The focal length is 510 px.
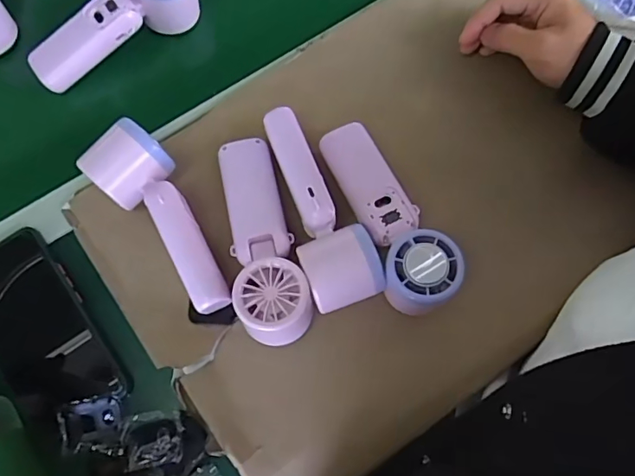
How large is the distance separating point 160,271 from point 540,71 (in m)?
0.35

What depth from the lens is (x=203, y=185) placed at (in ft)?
1.40

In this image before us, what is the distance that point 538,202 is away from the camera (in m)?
0.44

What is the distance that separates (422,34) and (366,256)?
0.796 ft

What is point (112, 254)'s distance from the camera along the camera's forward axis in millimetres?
425

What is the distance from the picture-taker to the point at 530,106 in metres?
0.47

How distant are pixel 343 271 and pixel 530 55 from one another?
0.23 metres

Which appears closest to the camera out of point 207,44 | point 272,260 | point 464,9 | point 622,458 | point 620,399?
point 622,458

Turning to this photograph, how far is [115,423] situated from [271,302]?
0.513 ft

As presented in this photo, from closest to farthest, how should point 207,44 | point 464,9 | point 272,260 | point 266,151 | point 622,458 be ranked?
point 622,458 → point 272,260 → point 266,151 → point 464,9 → point 207,44

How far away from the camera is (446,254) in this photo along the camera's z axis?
1.208 feet

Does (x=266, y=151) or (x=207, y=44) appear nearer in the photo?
(x=266, y=151)

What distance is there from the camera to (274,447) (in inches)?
14.86

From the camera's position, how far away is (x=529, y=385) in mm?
286

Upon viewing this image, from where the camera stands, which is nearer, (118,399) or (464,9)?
(118,399)

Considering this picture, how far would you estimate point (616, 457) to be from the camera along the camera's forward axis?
205 mm

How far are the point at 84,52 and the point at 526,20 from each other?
38.2cm

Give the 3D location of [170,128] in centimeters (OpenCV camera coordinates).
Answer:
(-13.1, -9.8, 45.5)

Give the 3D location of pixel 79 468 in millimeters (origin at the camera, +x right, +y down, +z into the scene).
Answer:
(-183, 178, 389)

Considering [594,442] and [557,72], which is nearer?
[594,442]

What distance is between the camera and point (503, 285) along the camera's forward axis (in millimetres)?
430

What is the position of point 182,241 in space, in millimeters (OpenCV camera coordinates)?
(-102, 3, 384)

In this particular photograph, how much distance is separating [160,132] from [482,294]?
0.32 meters
